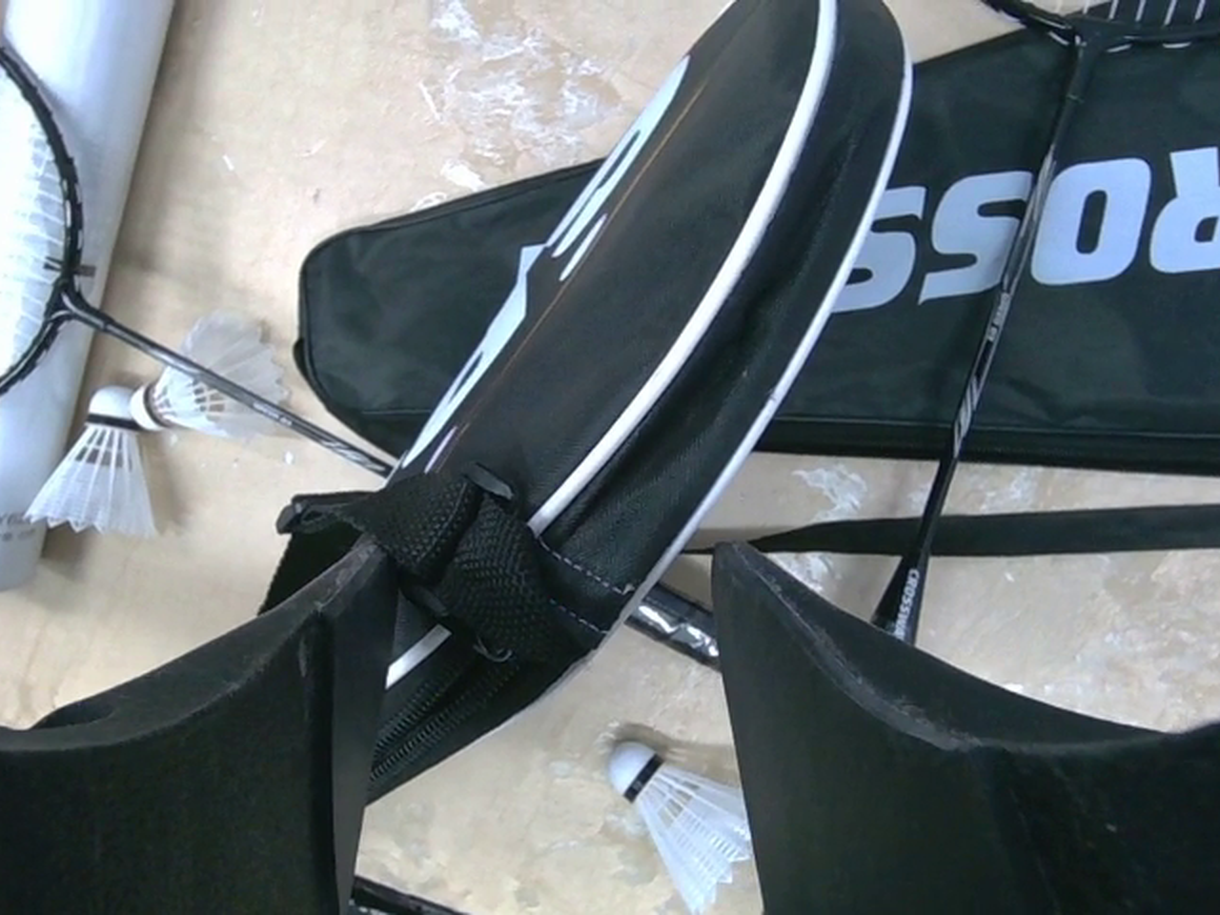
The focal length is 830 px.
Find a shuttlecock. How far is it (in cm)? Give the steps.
Location: (94, 490)
Edge pixels: (91, 401), (91, 527)
Span in the image = 527 − 401 = 126 px
Actual span ≈ 6.8 cm
Distance = focal length × actual span / span in the image = 830 × 6.8 / 126 = 44.8 cm
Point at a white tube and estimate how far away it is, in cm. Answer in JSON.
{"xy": [90, 42], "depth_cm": 37.7}
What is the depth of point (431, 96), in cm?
39.8
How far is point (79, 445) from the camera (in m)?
0.432
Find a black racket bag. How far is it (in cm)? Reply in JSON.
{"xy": [668, 296], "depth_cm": 15.5}
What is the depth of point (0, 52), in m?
0.364
